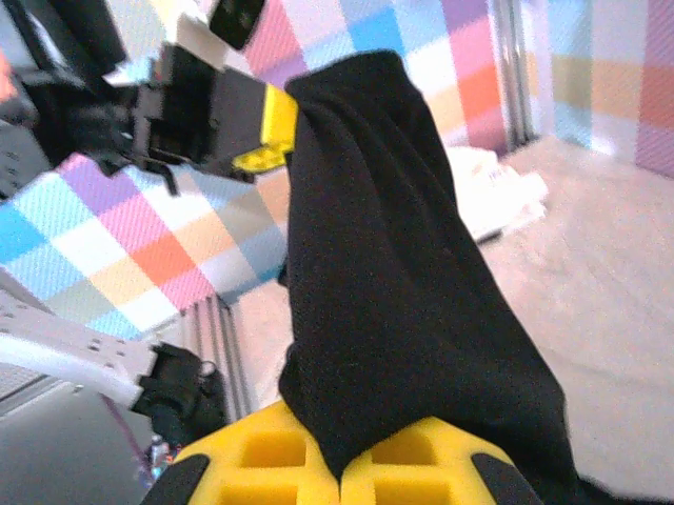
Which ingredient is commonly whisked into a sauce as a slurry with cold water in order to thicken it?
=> Cornstarch
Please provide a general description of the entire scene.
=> A yellow gripper in the foreground holds a piece of black fabric, while another robotic arm with a yellow tip holds its upper end. A crumpled white item lies on a pale surface behind the fabric. Multicoloured checked panels with metallic framing surround the workspace.
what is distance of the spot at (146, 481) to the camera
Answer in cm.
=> 55.3 cm.
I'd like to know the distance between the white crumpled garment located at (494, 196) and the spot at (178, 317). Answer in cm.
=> 62.8 cm.
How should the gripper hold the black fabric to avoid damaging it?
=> Gently, without pulling hard
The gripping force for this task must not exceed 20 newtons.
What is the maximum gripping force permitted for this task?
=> The maximum permitted gripping force is 20 newtons.
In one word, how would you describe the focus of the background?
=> Blurry
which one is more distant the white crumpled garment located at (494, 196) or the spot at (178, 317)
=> The spot at (178, 317).
